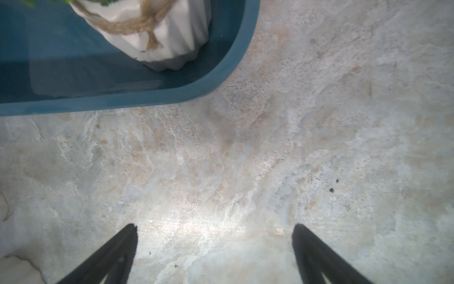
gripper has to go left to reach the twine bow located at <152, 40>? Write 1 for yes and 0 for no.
1

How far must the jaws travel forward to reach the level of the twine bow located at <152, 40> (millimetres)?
approximately 56mm

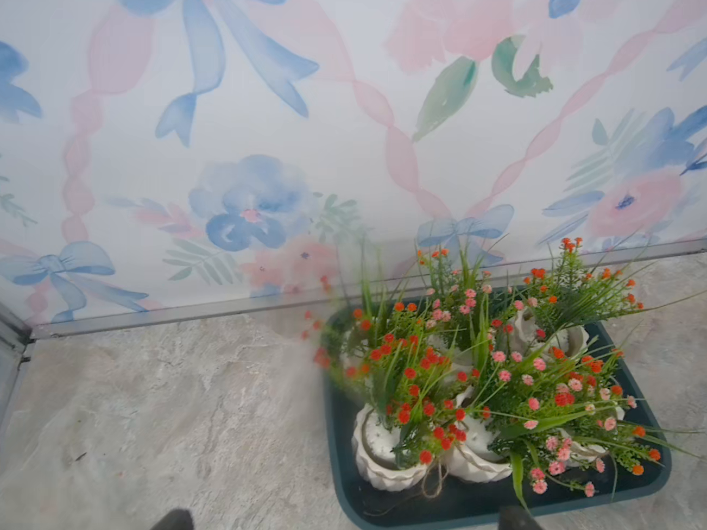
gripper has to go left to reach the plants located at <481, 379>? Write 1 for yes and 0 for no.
0

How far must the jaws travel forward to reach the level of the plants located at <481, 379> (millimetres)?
approximately 219mm

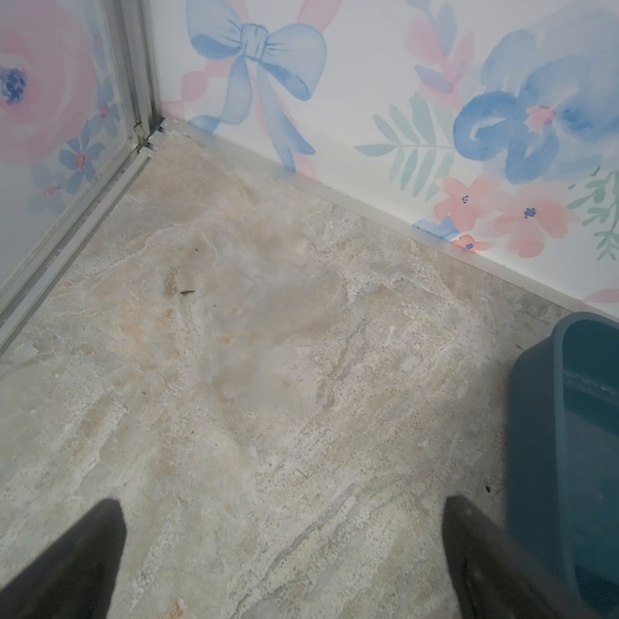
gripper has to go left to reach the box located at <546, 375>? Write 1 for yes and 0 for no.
0

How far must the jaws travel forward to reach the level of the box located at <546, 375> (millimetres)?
approximately 172mm

